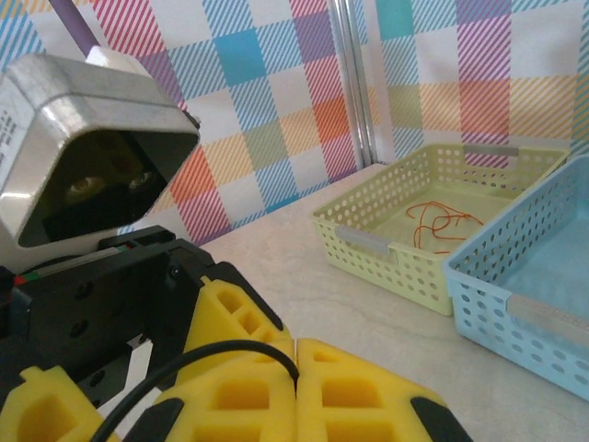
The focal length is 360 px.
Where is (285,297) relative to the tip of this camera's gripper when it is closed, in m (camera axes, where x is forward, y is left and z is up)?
(0.383, 0.007, -0.064)

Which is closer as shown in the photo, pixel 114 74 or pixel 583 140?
pixel 114 74

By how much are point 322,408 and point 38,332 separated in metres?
0.094

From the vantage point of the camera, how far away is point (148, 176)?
10.7cm

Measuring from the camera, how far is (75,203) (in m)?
0.094

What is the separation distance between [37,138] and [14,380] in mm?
57

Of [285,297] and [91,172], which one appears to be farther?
[285,297]

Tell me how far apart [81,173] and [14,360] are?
1.96 inches

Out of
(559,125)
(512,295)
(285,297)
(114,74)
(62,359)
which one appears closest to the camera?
(114,74)

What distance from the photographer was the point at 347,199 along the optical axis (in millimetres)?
523

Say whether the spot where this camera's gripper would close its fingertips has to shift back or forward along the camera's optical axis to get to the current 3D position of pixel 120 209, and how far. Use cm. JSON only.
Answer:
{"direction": "forward", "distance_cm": 1.9}

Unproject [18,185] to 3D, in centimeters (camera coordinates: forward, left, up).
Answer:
(8.3, 6.3, 0.8)

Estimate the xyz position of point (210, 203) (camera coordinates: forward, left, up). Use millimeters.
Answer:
(733, 162, 37)

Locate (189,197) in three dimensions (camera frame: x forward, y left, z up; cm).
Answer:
(70.8, 19.8, 4.8)

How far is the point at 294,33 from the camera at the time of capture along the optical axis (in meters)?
0.725

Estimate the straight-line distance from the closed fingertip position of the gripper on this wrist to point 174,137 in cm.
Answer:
6.7

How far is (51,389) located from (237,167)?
2.217 feet

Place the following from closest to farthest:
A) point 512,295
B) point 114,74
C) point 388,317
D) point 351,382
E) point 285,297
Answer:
point 351,382 → point 114,74 → point 512,295 → point 388,317 → point 285,297

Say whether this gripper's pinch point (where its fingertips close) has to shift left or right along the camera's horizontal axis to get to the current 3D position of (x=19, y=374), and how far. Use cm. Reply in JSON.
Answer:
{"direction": "left", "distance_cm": 6.6}

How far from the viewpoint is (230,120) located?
0.707 m

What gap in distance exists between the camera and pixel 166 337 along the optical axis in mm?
152

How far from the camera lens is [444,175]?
24.04 inches

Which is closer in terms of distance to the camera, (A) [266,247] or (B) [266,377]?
(B) [266,377]

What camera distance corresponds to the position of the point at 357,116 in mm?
837

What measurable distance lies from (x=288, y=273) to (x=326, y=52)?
509 millimetres

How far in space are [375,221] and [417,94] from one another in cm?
30.3

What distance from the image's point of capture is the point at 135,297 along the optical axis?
0.143m
